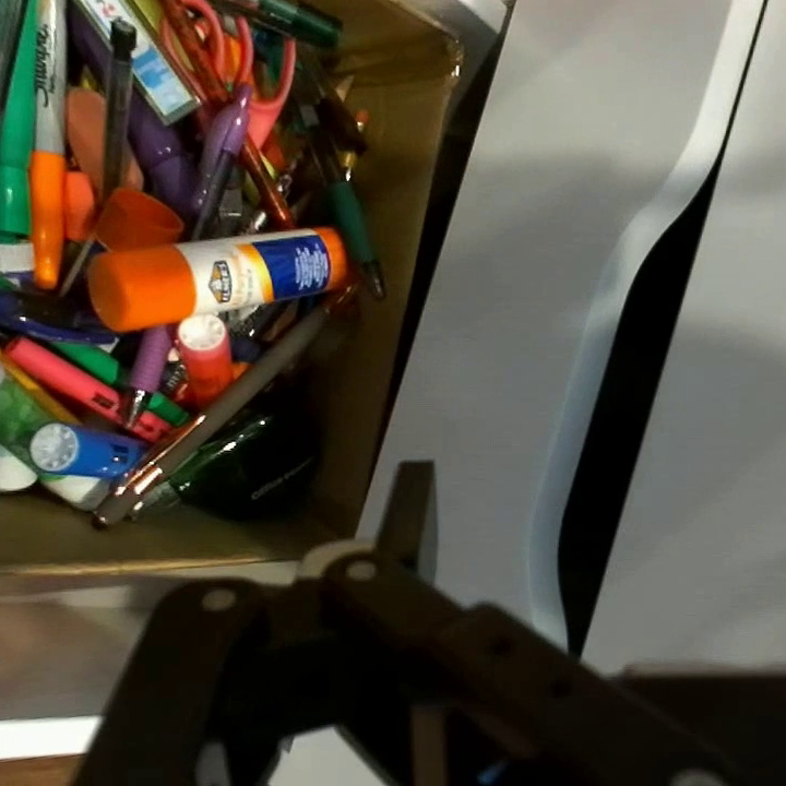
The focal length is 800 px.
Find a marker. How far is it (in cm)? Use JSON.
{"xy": [70, 449], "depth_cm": 27.1}
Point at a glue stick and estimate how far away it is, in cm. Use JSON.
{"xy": [157, 285], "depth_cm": 27.3}
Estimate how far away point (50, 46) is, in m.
0.288
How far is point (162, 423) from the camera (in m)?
0.322
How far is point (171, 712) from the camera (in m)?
0.088
